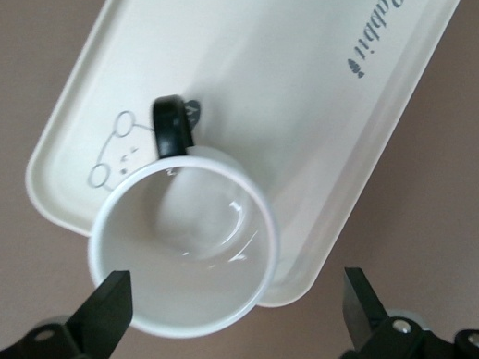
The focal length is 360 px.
<question>how much sideways and how much vertical for the gripper to target the cream tray @ (268, 37)</question>
<answer>Right by 15 mm; up by 130 mm.</answer>
<question>State the distance between the gripper fingertips and the white cup @ (185, 240).</question>
<answer>109 mm.</answer>
<question>How far forward along the gripper's axis does the cream tray @ (268, 37) sit relative to the gripper's fingertips?</question>
<answer>111 mm.</answer>
